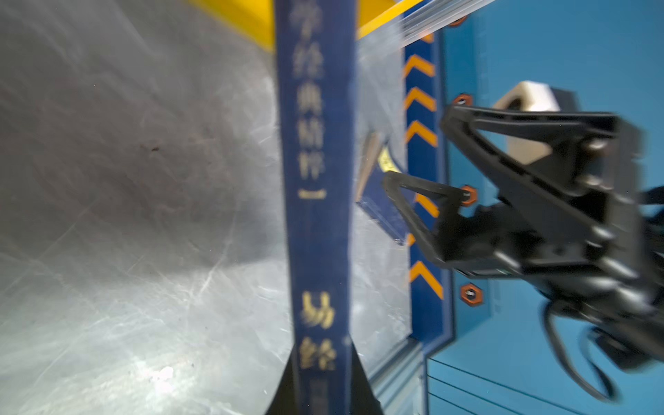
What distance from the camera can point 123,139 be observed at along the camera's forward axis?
16.3 cm

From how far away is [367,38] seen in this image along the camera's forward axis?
0.427m

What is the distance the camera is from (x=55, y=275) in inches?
5.36

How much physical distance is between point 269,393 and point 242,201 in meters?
0.187

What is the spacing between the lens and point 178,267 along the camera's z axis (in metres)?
0.184

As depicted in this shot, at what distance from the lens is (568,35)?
16.57 inches

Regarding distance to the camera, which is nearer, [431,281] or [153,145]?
[153,145]

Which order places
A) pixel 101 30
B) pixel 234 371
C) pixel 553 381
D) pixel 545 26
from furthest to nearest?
1. pixel 545 26
2. pixel 553 381
3. pixel 234 371
4. pixel 101 30

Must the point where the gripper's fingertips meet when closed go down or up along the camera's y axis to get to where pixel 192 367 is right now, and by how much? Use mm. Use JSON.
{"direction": "down", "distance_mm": 73}

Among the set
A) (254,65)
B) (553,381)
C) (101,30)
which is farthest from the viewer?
(553,381)

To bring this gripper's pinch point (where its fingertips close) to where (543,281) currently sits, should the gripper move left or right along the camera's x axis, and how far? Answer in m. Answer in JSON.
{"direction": "right", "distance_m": 0.131}

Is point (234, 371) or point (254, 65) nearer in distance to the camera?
point (234, 371)

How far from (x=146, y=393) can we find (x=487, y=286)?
0.555m

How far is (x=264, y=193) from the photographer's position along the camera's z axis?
9.69 inches

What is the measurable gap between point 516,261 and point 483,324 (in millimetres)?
443

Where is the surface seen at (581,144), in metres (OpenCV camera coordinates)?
(0.125, -0.027, 0.113)

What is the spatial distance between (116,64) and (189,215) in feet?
0.360

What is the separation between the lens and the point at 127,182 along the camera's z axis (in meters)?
0.163

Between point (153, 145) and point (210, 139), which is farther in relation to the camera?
point (210, 139)

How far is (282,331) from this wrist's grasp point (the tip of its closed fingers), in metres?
0.185

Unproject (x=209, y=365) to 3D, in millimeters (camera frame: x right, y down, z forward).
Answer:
(-97, 129, 198)

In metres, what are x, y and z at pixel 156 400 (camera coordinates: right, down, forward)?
(-0.122, 0.134, 0.170)

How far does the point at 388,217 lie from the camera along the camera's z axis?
0.429 metres

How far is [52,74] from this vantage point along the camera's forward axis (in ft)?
0.457

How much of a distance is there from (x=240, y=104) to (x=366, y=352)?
1.243 feet

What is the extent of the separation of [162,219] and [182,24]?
0.500 feet

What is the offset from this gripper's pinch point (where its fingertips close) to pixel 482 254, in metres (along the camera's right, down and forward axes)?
(0.107, -0.019, 0.061)
